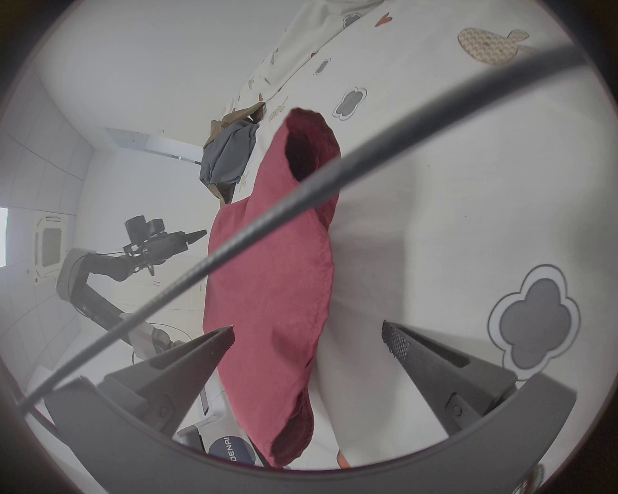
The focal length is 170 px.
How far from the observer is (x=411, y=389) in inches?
2.51

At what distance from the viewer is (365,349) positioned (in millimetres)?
93

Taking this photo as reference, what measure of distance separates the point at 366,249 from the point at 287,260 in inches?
2.05

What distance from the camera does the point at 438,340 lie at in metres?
0.062

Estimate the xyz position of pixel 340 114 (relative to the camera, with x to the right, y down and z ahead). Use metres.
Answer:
(0.035, -0.146, 0.149)

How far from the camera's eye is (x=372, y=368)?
0.086 m

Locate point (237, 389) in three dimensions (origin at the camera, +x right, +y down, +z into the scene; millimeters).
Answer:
(-67, 133, 121)

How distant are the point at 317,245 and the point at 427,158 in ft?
0.275

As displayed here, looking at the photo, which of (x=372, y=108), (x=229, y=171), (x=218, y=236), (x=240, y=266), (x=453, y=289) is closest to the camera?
(x=453, y=289)

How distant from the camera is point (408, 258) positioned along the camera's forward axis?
8.3cm

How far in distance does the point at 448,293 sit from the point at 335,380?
9.8 cm

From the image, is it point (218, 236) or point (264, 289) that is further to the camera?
point (218, 236)

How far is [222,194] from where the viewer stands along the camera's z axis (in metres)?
0.605

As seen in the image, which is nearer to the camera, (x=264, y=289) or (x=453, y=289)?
(x=453, y=289)

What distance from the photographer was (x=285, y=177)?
0.249 feet

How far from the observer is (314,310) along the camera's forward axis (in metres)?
0.080

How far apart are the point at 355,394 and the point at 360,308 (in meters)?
0.060

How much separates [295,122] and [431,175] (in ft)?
0.257

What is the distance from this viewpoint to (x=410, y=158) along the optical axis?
8.7 centimetres

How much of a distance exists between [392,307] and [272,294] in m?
0.076

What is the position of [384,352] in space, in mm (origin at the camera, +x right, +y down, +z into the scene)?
(45, 60, 83)

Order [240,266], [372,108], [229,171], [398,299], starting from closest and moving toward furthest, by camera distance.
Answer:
[398,299]
[372,108]
[240,266]
[229,171]

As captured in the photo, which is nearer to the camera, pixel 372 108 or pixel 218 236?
pixel 372 108
